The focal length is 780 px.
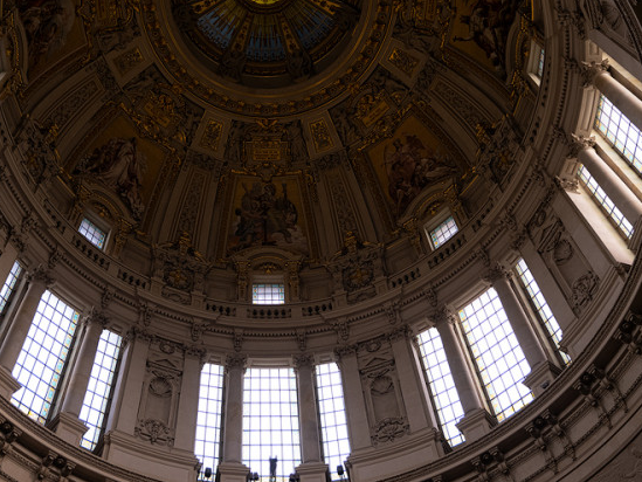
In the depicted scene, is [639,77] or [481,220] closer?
[639,77]

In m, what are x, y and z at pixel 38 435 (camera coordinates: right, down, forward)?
(-7.06, 4.85, 19.33)

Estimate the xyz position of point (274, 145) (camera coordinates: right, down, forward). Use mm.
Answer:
(-2197, -4464, 36084)

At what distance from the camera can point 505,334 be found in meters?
24.6

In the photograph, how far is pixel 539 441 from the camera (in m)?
19.8

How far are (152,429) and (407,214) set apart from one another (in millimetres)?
14022

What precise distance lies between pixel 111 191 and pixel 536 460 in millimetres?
19248

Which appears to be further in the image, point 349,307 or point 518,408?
point 349,307

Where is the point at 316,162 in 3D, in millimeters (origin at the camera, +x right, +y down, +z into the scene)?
(-228, -3622, 35463)

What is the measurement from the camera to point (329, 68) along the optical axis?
36190mm

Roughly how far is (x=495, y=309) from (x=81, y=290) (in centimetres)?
1375

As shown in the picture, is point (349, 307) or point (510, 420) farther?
point (349, 307)

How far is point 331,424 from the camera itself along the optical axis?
25210 millimetres

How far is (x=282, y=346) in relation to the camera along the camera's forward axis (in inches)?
1108

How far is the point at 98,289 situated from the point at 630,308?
55.5ft

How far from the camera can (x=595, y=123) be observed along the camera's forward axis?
2395 centimetres

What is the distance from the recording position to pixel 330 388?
26.5m

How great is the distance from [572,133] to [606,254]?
4.81 meters

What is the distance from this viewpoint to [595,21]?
72.5 ft

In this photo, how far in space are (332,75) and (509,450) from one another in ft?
67.3

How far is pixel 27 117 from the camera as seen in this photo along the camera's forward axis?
27199mm

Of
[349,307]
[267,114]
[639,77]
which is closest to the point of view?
[639,77]

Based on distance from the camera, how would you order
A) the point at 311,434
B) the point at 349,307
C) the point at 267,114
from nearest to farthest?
the point at 311,434
the point at 349,307
the point at 267,114
